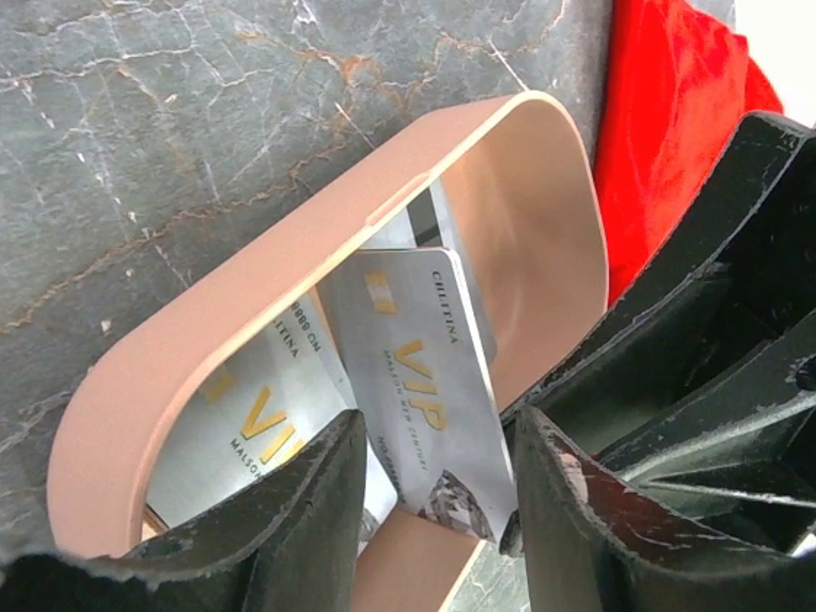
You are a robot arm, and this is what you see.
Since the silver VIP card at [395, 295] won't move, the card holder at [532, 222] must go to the left in the image to meet it.
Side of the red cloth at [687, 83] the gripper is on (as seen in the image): left
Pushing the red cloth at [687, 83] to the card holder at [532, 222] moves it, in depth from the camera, closer
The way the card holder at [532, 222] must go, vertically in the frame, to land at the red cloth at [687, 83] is up.
